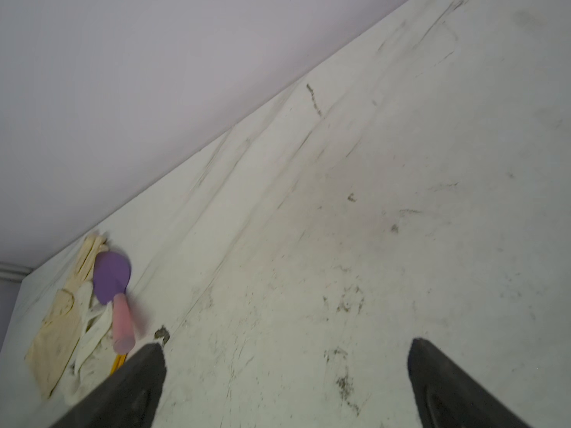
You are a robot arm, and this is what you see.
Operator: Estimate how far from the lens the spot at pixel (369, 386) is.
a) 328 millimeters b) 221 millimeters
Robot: b) 221 millimeters
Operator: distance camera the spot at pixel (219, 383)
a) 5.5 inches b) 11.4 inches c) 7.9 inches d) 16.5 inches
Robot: b) 11.4 inches
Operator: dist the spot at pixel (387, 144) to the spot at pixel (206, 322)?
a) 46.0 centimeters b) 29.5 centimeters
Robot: b) 29.5 centimeters
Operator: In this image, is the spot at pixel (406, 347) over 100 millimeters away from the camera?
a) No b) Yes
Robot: b) Yes
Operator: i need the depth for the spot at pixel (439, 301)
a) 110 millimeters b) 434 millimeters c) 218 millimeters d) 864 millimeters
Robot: c) 218 millimeters
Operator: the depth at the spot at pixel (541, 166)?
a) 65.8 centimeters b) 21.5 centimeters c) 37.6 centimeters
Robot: b) 21.5 centimeters
